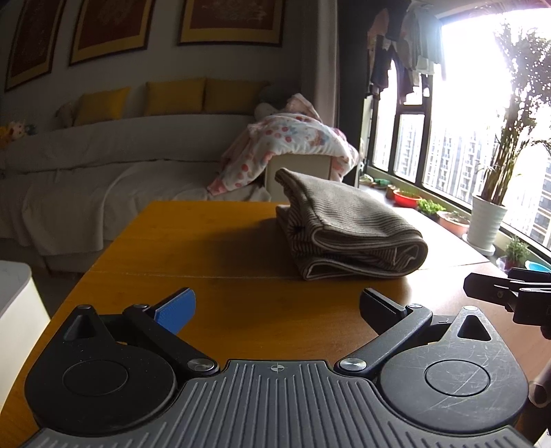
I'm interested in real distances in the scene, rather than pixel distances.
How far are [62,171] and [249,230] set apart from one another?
58.35 inches

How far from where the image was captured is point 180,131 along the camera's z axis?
4.463 ft

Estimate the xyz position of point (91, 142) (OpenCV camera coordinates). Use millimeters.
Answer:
(-1182, -544, 1267)

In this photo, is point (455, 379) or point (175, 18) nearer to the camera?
point (455, 379)

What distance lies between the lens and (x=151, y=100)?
133.3 cm

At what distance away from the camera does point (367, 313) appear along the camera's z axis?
0.123m

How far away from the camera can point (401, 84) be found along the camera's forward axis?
7.533 ft

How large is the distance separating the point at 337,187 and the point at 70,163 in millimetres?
1739

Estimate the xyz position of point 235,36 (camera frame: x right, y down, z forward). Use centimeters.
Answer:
(-26.4, -124.2, 132.0)

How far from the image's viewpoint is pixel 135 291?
0.221 m

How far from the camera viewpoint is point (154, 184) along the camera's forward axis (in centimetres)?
89.6

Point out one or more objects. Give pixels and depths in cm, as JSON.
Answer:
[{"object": "orange wooden table", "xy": [214, 255], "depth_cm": 30.4}, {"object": "floral blanket", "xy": [293, 141], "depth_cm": 80.3}, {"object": "grey sofa", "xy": [103, 152], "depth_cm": 129.4}, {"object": "brown striped knit garment", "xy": [348, 224], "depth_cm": 27.3}]

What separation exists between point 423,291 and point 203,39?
178.4 centimetres

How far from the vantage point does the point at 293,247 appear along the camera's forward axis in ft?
0.925

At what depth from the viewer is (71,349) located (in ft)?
0.165

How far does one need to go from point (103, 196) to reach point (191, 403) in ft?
3.266

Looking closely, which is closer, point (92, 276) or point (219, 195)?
point (92, 276)

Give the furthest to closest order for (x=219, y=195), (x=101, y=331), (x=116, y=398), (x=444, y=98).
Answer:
(x=444, y=98) > (x=219, y=195) > (x=101, y=331) > (x=116, y=398)
